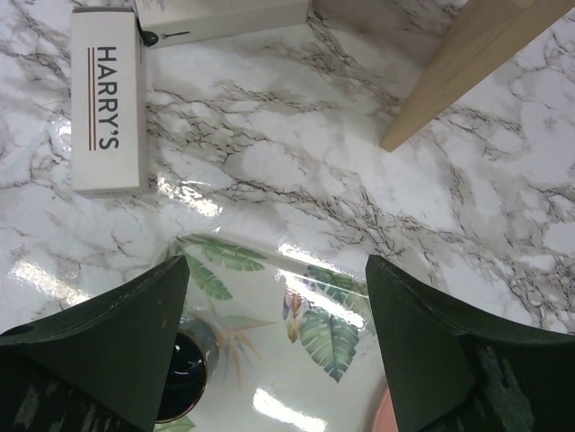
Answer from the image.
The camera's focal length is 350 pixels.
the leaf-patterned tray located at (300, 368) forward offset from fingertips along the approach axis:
2.2 centimeters
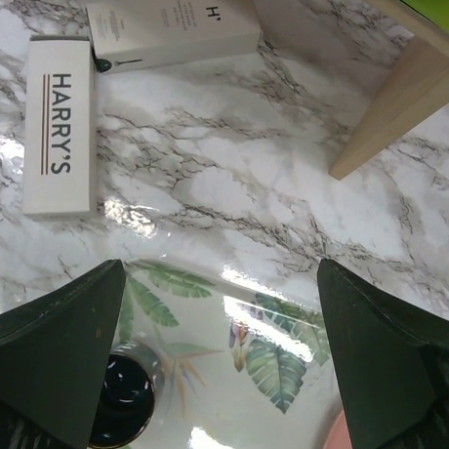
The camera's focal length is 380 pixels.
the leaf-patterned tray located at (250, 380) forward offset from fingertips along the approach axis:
3.1 centimeters
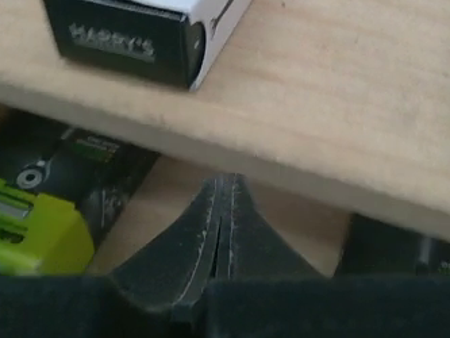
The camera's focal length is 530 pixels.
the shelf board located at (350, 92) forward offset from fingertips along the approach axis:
4.8 centimeters
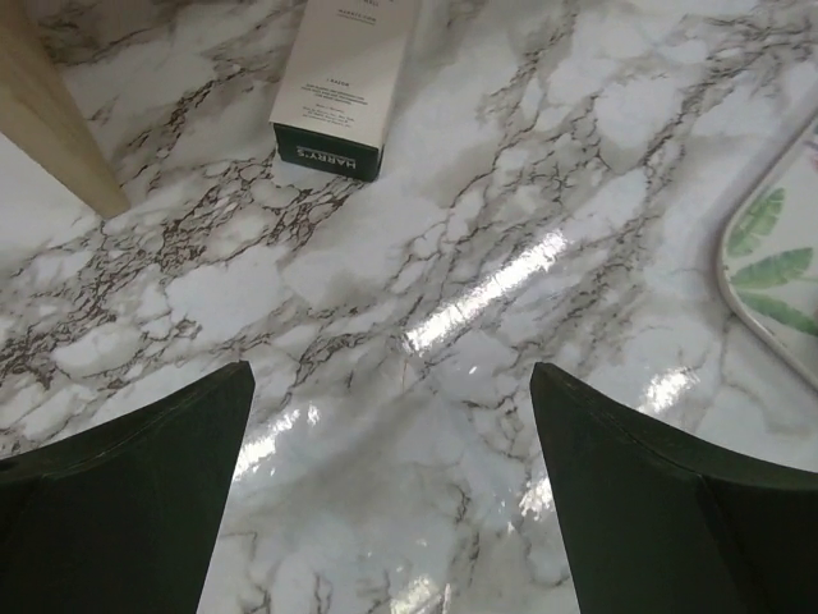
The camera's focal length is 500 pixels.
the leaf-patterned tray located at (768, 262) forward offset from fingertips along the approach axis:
12.9 centimeters
